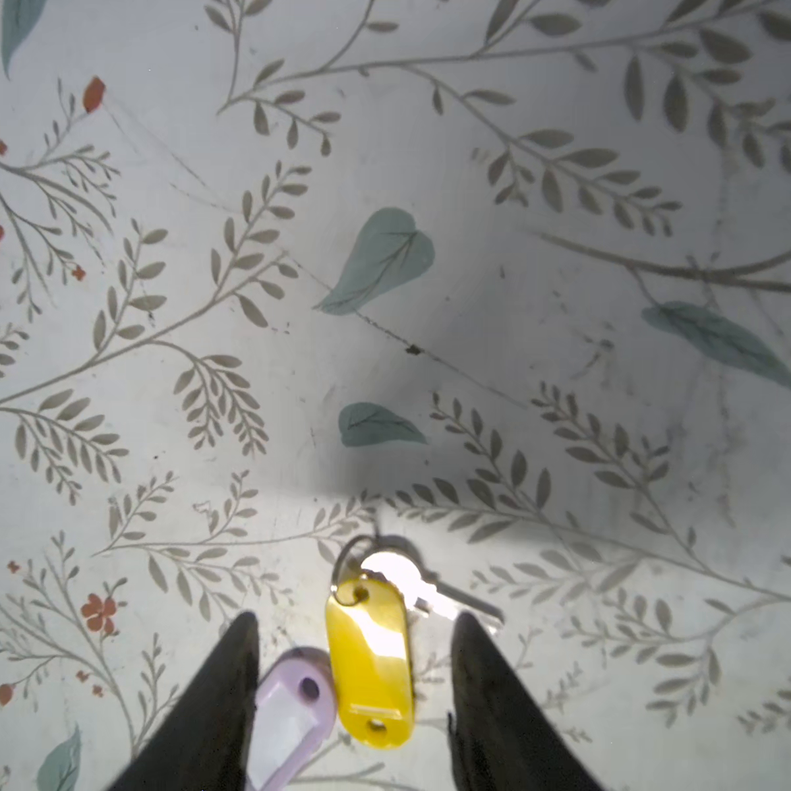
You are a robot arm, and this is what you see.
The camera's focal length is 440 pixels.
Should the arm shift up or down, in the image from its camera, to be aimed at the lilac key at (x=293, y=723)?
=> down
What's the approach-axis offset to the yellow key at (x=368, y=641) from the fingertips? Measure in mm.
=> 15 mm
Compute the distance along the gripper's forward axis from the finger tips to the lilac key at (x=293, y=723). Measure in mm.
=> 11 mm
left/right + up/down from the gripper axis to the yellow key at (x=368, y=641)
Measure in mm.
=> right by 2 mm, down by 21 mm
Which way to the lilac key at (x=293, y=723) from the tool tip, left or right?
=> left
